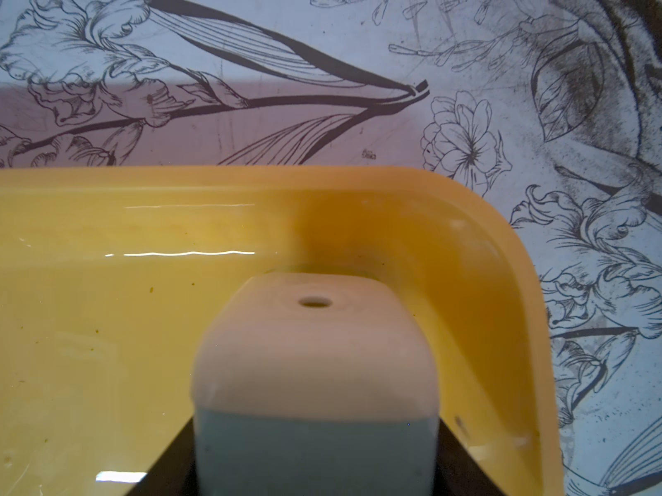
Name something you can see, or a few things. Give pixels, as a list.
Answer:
- mint sharpener (314, 385)

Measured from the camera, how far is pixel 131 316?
5.94 inches

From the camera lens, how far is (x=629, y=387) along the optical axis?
0.181 metres

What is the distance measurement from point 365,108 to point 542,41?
0.397 ft

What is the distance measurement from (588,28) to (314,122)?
18.5 cm

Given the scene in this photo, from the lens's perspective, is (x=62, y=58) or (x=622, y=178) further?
(x=622, y=178)

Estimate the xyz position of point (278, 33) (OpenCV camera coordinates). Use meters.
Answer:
(-0.032, -0.122, 0.166)

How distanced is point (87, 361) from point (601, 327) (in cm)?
30.2

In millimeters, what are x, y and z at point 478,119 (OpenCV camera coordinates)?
(91, -74, 177)

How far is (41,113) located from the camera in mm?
151

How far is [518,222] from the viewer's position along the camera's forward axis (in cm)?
17.8

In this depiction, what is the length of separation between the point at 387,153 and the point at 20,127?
0.709ft

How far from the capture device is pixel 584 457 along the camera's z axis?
6.97 inches

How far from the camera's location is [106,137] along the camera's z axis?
6.09 inches

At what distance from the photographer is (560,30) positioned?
18.4cm

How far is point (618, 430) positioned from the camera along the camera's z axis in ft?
0.589

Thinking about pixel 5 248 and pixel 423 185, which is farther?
pixel 5 248

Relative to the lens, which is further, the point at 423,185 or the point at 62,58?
the point at 62,58
